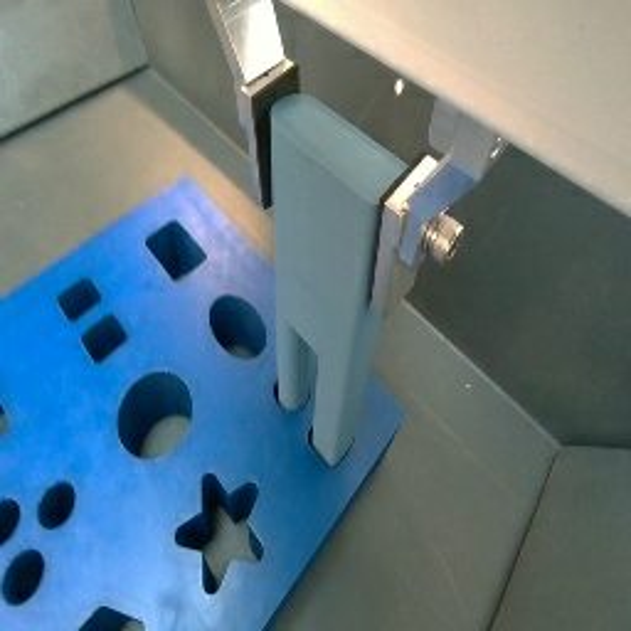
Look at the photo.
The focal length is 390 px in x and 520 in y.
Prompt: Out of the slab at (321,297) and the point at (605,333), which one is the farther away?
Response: point at (605,333)

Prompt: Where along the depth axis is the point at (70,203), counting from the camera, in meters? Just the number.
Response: 0.364

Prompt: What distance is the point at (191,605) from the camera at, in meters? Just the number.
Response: 0.189

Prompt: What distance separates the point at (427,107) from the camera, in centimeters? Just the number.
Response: 27.4

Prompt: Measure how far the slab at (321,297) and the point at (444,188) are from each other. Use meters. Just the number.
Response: 0.061

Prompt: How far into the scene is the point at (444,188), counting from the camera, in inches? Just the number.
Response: 3.9

